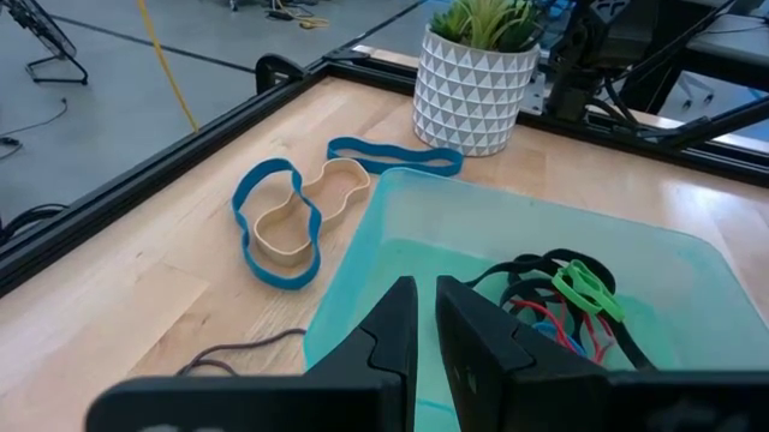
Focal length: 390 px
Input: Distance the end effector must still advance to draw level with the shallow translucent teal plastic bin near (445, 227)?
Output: 22.3 centimeters along the approach axis.
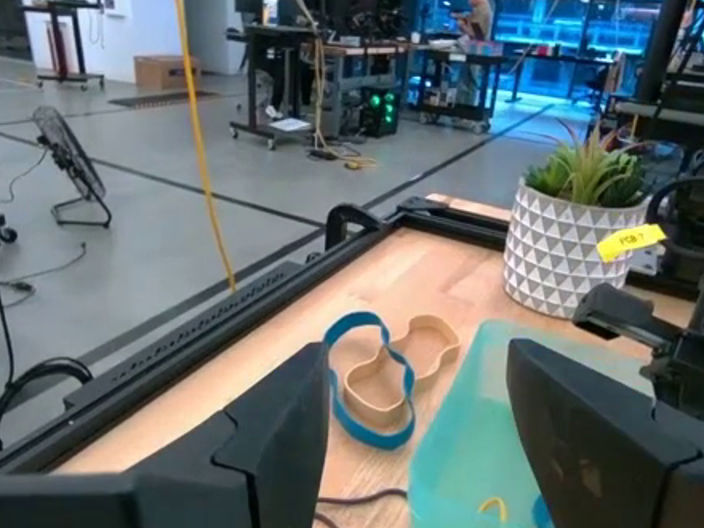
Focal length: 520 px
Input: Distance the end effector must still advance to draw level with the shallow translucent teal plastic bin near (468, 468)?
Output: 18.3 centimeters along the approach axis.
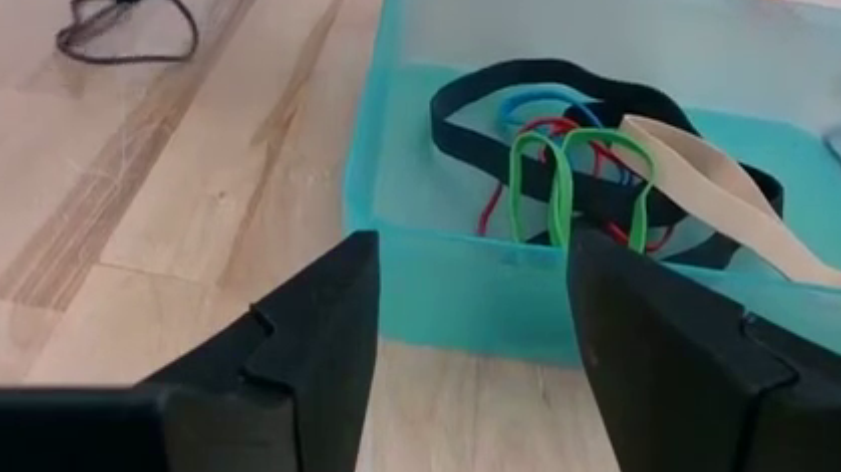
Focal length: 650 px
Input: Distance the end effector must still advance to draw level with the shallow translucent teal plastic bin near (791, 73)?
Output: 23.7 centimeters along the approach axis.
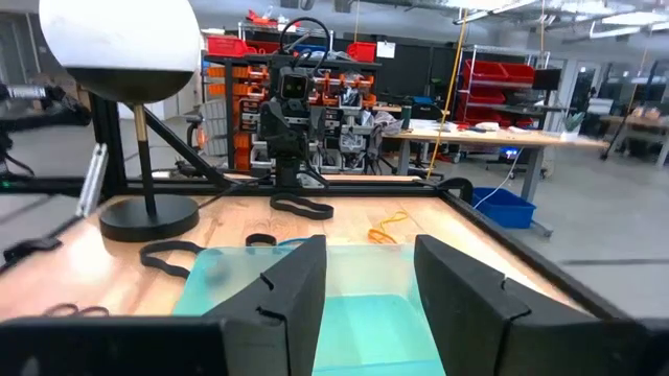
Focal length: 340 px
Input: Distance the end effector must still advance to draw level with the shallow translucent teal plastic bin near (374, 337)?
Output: 18.2 centimeters along the approach axis.
